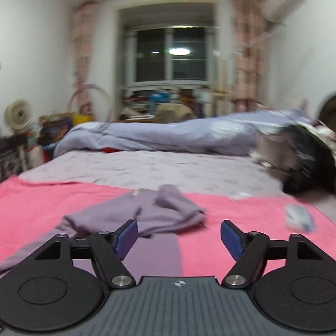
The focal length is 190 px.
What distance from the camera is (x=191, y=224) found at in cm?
40.2

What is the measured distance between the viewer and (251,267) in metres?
0.060

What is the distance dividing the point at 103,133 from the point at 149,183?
2.093 ft

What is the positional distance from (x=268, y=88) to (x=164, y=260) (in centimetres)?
260.3

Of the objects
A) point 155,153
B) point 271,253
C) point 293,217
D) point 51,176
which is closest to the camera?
point 271,253

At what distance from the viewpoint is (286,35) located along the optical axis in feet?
5.086

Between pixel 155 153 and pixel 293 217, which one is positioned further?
pixel 155 153

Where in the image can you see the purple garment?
[134,215]

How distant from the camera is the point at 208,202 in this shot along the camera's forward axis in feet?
1.769

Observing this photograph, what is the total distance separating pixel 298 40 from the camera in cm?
132.7

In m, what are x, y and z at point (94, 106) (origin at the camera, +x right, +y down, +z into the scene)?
(-1.051, -0.881, 2.513)

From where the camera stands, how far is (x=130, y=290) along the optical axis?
0.050 metres

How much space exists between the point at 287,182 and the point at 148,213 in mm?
493

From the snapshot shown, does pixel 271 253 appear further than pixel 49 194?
No

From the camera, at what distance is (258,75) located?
196.3 cm

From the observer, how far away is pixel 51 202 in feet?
1.654

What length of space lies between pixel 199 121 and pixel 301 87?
4.356 feet

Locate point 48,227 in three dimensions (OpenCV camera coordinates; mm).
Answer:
(-283, 134, 375)
